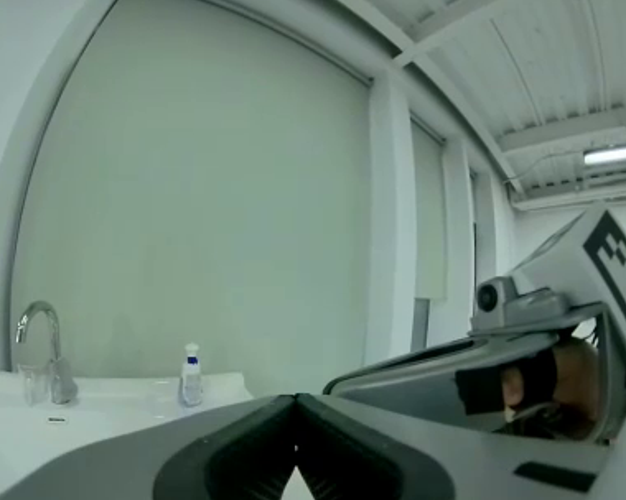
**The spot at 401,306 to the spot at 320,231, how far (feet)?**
2 ft

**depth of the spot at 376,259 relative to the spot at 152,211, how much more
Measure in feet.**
2 ft

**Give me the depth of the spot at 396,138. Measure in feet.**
5 ft

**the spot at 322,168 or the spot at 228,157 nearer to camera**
The spot at 228,157

